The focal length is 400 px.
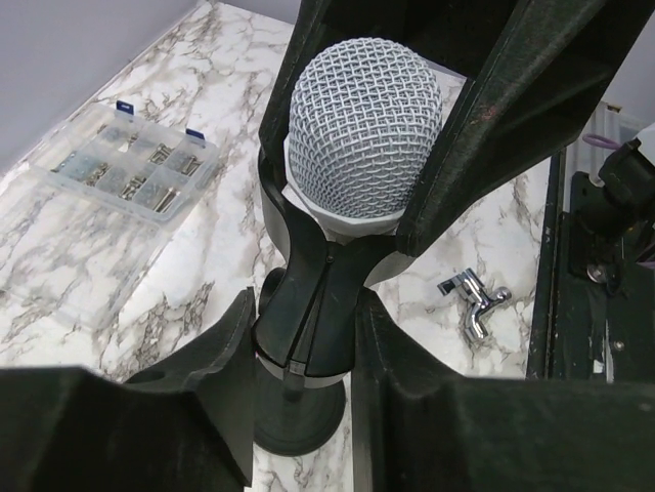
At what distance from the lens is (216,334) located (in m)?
0.103

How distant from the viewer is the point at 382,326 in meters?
0.108

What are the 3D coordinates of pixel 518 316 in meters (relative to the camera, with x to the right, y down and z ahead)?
(0.233, 0.081, 0.493)

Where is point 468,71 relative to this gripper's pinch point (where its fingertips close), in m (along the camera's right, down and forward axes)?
(0.059, -0.088, 0.004)

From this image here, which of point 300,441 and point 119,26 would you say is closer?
point 300,441

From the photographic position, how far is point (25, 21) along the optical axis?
0.495m

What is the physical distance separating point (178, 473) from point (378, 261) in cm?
8.6

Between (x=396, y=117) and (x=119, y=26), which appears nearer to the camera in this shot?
(x=396, y=117)

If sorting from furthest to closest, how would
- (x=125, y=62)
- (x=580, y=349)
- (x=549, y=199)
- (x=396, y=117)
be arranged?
(x=125, y=62), (x=549, y=199), (x=580, y=349), (x=396, y=117)

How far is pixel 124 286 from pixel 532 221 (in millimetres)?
549

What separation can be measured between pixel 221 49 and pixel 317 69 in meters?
0.715

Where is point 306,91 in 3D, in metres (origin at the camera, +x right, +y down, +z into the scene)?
(-0.006, -0.041, 0.102)

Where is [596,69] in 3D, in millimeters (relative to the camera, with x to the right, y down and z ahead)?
(78, -53, 117)

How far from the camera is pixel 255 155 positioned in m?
0.590

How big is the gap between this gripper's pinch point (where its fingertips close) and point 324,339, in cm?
2.6

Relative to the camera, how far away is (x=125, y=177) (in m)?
0.536

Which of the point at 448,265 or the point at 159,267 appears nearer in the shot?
the point at 159,267

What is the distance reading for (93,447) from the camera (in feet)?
0.139

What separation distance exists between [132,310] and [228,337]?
1.309 ft

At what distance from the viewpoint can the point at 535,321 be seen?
0.491m

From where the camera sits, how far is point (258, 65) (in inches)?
27.64

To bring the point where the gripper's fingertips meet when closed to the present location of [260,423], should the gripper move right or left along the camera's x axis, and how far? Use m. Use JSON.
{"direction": "left", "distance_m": 0.061}

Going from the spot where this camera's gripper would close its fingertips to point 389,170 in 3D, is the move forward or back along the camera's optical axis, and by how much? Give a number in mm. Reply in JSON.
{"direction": "back", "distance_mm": 47}

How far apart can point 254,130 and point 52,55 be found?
11.26 inches

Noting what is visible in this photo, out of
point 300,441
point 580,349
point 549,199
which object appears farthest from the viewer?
point 549,199

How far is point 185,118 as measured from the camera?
0.616 metres

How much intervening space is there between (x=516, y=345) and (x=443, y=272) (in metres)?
0.121
